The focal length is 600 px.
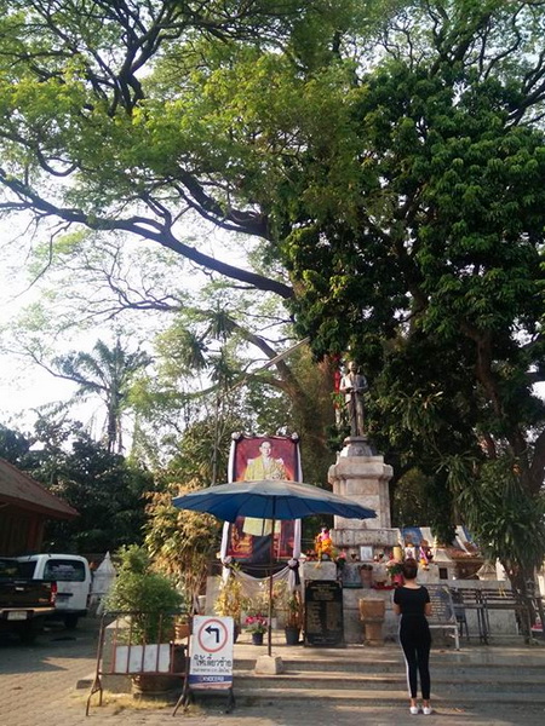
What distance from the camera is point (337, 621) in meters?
9.23

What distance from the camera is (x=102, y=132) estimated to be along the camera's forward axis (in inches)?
449

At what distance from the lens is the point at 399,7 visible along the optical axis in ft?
61.1

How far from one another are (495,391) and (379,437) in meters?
3.64

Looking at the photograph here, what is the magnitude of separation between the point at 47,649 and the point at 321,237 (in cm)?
1173

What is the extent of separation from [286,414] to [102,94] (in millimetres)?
13869

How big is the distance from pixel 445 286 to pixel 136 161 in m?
7.22

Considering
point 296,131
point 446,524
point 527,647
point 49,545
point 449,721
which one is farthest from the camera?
point 49,545

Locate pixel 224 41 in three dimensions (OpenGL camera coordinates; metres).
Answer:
(-1.11, 7.49, -13.94)

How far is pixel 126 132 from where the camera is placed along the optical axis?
1152 cm

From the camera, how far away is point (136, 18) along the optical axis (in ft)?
43.5

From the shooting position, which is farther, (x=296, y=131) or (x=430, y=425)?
(x=430, y=425)

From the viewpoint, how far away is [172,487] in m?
17.0

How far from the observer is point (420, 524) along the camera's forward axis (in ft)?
87.5

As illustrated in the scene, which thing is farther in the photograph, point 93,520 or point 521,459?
point 93,520

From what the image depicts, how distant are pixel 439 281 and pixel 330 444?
19.5 feet

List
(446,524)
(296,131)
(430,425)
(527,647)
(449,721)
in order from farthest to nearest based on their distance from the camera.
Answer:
(446,524)
(430,425)
(296,131)
(527,647)
(449,721)

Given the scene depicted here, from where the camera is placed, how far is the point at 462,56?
1892 cm

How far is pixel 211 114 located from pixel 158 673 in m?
10.1

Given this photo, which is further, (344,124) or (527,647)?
(344,124)

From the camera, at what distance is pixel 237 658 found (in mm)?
7637

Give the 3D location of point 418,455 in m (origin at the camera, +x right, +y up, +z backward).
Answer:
(4.13, -2.63, -16.95)

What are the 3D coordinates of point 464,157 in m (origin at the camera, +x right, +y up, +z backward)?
(4.55, 4.86, -14.18)
